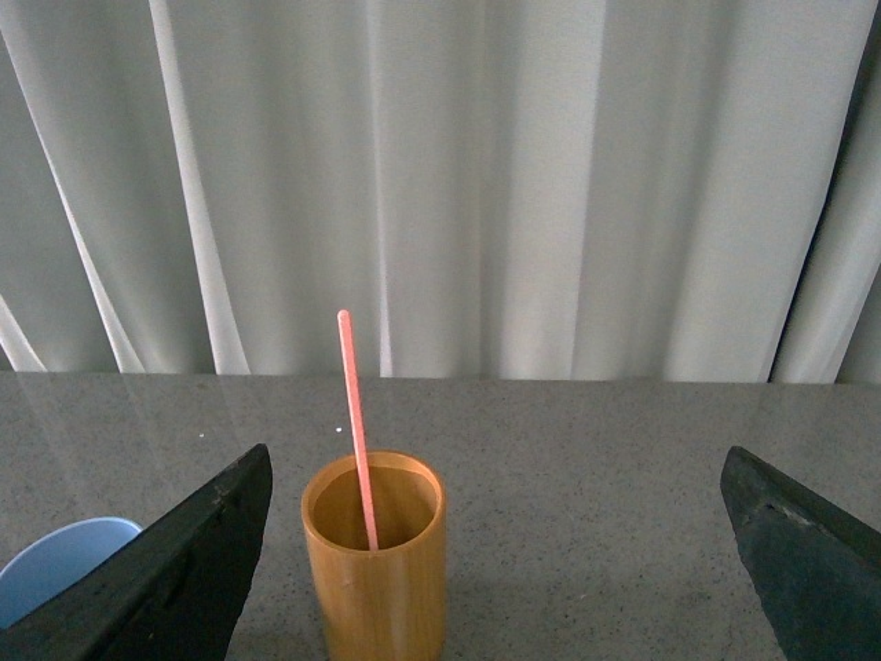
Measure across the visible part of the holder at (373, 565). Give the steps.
Actual size ≈ 7.4 cm
Edges: (309, 555), (443, 555)
Size in the image = 443 - 309 = 134 px
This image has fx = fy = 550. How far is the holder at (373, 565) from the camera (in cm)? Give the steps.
Depth = focal length * actual size / size in the image = 550 * 7.4 / 134 = 30.4 cm
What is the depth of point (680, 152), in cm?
52.2
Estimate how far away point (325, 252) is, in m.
0.606
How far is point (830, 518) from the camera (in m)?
0.078
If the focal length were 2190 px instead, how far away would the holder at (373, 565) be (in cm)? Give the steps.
Depth = focal length * actual size / size in the image = 2190 * 7.4 / 134 = 120.9 cm
